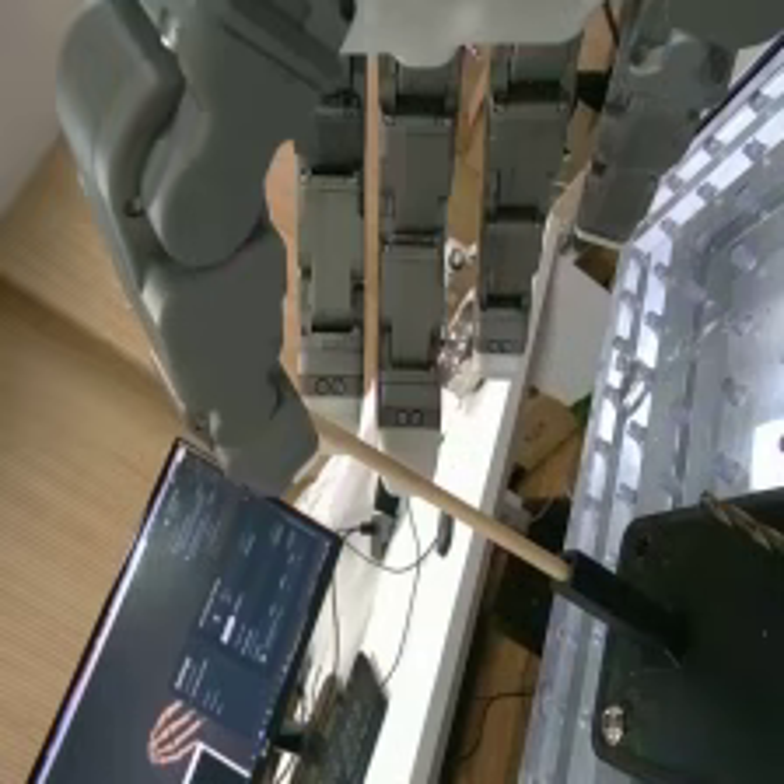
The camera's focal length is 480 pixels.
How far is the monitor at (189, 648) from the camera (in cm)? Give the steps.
True span ≈ 31.8 cm
Edge pixels: (105, 612), (288, 691)
Span in pixels = √((288 - 105)² + (691 - 612)²) = 199 px
Depth = focal length · true span / span in pixels = 480 · 31.8 / 199 = 76.7 cm
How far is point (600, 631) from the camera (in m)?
0.21
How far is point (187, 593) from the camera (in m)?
0.80
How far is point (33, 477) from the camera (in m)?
2.31
